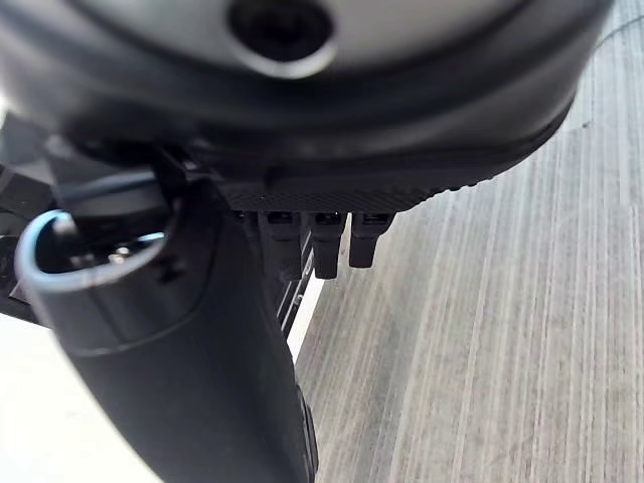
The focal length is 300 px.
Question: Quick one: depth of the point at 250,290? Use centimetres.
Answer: 6

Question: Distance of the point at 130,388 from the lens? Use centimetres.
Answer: 5

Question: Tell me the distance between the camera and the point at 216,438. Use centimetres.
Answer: 6

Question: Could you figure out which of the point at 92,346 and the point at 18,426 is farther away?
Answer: point at 18,426

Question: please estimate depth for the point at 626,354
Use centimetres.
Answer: 48

